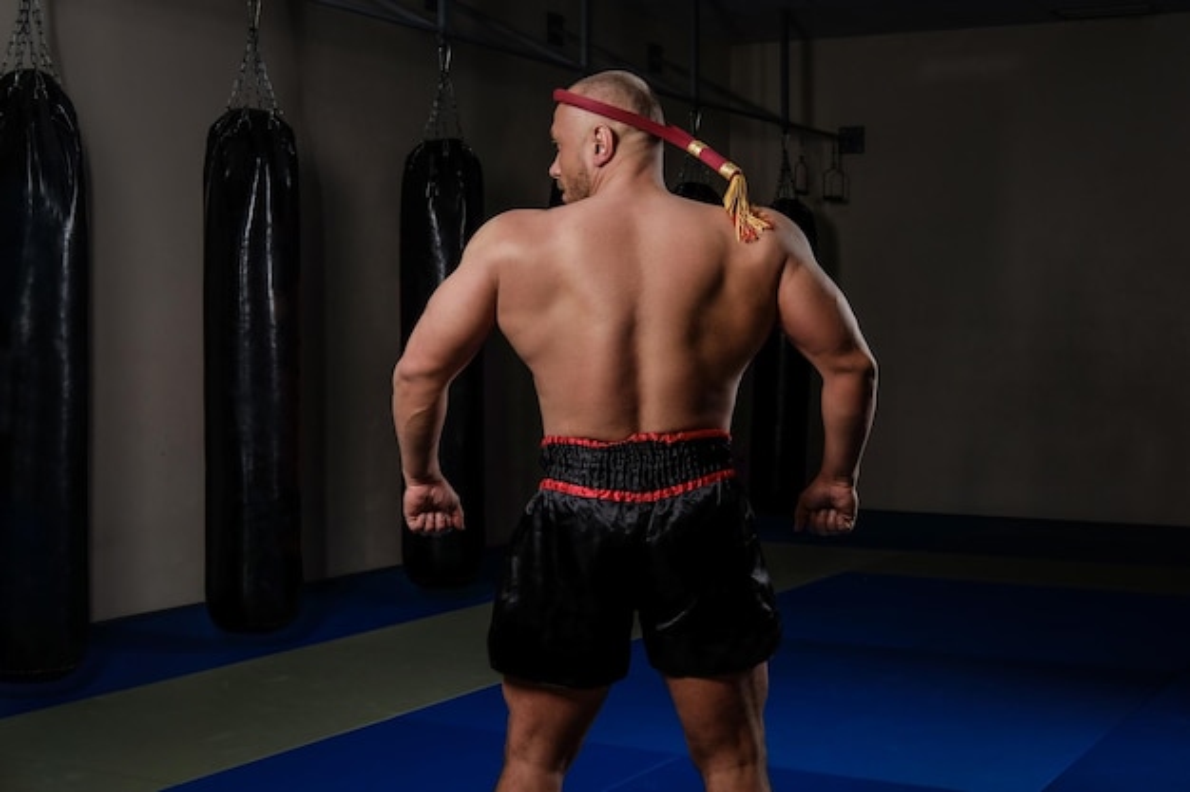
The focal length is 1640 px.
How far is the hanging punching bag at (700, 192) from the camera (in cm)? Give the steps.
Edge pixels: (671, 189), (723, 203)
True size ≈ 27.0 cm
Apparent size = sqrt((723 - 671)^2 + (203 - 189)^2) = 54 px
Depth = focal length * true size / apparent size = 1640 * 27.0 / 54 = 820.0 cm
